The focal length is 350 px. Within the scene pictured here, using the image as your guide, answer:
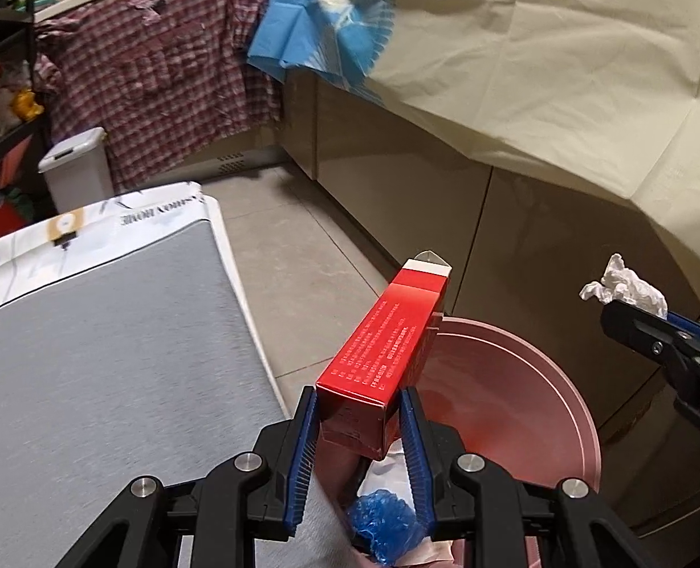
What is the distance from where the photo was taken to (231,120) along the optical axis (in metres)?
1.038

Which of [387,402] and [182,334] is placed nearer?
[387,402]

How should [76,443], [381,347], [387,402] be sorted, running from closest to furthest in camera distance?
[387,402] → [381,347] → [76,443]

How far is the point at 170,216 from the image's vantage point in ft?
1.263

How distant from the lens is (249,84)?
99.0 cm

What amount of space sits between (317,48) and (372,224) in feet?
1.329

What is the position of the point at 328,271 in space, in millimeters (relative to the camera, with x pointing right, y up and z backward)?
(-51, 30, -821)

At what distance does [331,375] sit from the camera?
0.370ft

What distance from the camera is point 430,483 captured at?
67mm

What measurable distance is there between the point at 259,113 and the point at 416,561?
4.047 feet

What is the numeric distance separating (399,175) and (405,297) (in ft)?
1.589

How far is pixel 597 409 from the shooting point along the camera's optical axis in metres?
0.317

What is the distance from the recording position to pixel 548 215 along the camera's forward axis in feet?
1.092

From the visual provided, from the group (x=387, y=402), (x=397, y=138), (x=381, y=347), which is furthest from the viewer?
(x=397, y=138)

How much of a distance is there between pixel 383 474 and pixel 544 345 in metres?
0.253

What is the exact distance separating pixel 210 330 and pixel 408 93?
14.05 inches

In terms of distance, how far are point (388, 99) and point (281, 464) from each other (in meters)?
0.477

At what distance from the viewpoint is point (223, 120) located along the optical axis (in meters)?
1.036

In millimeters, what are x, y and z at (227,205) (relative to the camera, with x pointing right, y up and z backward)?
(-391, 254, -1060)

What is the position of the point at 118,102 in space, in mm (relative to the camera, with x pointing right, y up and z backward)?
(-738, 591, -826)

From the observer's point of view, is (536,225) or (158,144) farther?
(158,144)

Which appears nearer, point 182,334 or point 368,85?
point 182,334

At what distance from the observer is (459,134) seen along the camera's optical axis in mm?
341
